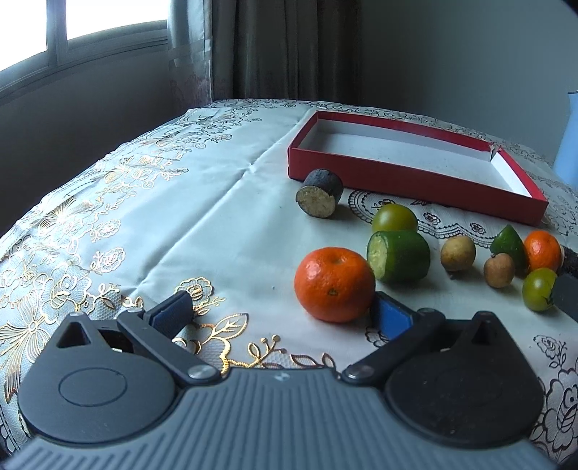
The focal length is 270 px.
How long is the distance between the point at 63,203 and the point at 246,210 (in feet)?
0.793

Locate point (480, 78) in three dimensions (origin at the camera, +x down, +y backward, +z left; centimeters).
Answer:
(-64.9, -77.7, -84.9)

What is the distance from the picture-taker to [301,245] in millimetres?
198

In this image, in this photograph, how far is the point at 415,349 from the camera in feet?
0.227

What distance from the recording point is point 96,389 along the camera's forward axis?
0.045 metres

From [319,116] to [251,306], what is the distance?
34.0cm

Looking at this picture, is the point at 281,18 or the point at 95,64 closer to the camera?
the point at 95,64

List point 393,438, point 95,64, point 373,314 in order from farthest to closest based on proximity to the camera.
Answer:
1. point 95,64
2. point 373,314
3. point 393,438

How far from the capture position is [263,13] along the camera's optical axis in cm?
62.7

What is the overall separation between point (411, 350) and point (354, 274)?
65mm

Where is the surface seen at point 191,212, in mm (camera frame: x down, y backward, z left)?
(-16, -235, 82)

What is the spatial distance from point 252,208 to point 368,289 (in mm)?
137

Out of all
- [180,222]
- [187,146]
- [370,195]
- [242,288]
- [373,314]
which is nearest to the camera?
[373,314]

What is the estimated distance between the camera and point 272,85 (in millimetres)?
805

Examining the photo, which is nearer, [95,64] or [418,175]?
[418,175]

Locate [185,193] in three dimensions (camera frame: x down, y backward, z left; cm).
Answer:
(-3.7, -26.1, 9.8)

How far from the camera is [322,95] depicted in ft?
3.590

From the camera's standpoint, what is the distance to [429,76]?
0.928m

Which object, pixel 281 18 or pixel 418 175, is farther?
pixel 281 18

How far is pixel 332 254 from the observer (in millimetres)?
144

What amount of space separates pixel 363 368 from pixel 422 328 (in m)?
0.032

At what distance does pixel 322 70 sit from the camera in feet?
3.357

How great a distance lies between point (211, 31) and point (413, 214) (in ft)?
2.364
